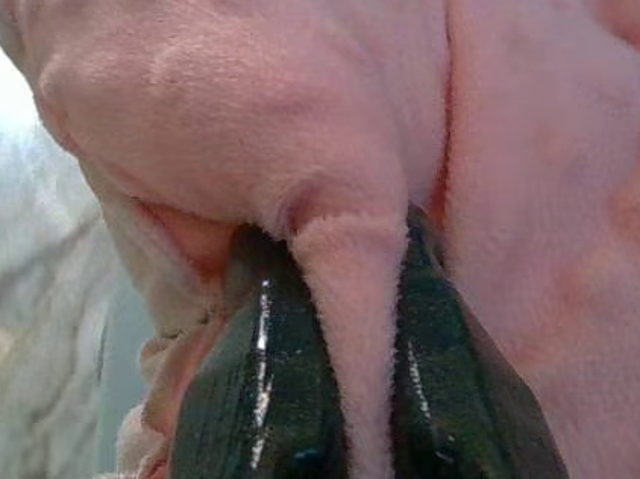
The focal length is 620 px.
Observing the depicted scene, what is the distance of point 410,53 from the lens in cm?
10.8

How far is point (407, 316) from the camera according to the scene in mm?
66

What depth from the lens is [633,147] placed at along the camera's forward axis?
0.110 meters

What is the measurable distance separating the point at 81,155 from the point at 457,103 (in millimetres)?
67

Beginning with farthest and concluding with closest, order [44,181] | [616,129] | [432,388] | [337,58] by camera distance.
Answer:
[44,181] → [616,129] → [337,58] → [432,388]

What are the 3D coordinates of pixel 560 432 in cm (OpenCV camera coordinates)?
(3.1, 2.5, 8.2)

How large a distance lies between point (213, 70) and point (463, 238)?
4.4cm

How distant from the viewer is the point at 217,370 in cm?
6.2

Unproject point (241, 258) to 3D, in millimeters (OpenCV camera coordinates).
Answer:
(-10, 2, 79)

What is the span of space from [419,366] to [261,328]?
1.6cm

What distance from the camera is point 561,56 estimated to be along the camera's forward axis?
12.2 cm

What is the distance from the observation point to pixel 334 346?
0.063 meters

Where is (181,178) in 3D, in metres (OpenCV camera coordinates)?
(-0.020, -0.009, 0.086)

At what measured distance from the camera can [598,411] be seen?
8.4 centimetres

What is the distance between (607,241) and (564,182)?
0.012 metres

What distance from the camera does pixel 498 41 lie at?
121mm

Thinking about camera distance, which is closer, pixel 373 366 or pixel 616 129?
pixel 373 366

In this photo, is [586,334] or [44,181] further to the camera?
[44,181]

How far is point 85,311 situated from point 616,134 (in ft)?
1.778

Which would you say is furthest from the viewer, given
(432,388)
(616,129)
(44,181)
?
(44,181)

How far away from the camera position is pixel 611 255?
0.097 metres

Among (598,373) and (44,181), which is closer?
(598,373)
